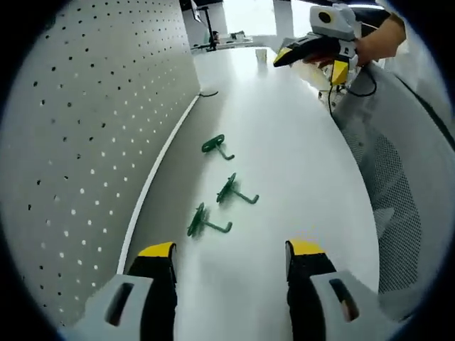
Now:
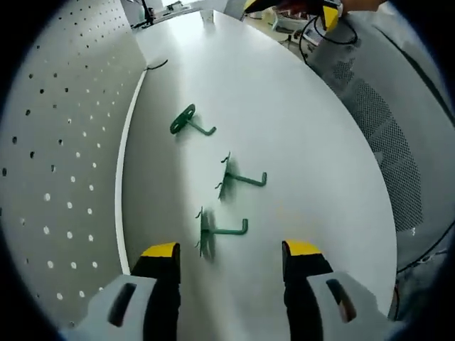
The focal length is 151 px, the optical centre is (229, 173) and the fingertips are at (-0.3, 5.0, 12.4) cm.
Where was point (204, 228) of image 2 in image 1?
[199, 218]
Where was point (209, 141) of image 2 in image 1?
[227, 163]
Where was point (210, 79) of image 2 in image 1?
[245, 117]
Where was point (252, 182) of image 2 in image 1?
[246, 198]
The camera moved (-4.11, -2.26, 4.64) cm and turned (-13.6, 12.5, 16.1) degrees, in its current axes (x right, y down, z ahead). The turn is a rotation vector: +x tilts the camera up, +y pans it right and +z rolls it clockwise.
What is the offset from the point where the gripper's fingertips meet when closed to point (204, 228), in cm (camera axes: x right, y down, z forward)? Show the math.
In image 1: (199, 218)
Lens distortion: small
Corrected for the turn = (199, 218) rotated by (13.6, -12.5, -16.1) degrees = (175, 194)
Parallax in y = 194 - 228 = -34 px
Pixels from centre = 194 - 173 = 21 px
Depth = (focal length * move down - pixels from centre * move ahead) / parallax = (151 * (-2.26) - 21 * 4.64) / (-34) = (-341.26 - 97.44) / (-34) = -438.7 / (-34) = 12.9 cm
Right of the camera ~ -2.3 cm
Down from the camera ~ 5.0 cm
From the fingertips = (right, down, depth) - fingertips = (-2.3, 5.0, 12.9) - (-0.3, 5.0, 12.4) = (-2.0, 0.0, 0.5) cm
Between the fingers? maybe
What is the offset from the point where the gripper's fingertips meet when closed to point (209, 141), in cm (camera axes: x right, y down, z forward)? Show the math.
In image 1: (227, 163)
Lens distortion: small
Corrected for the turn = (227, 163) rotated by (13.6, -12.5, -16.1) degrees = (185, 131)
Parallax in x = 185 - 209 = -24 px
Pixels from centre = 185 - 229 = -44 px
Depth = (focal length * move right - pixels from centre * move ahead) / parallax = (151 * (-4.11) - (-44) * 4.64) / (-24) = (-620.61 - (-204.16)) / (-24) = -416.45 / (-24) = 17.4 cm
Right of the camera ~ -2.4 cm
Down from the camera ~ -3.9 cm
From the fingertips = (right, down, depth) - fingertips = (-2.4, -3.9, 17.4) - (-0.3, 5.0, 12.4) = (-2.1, -8.9, 5.0) cm
Between the fingers? no
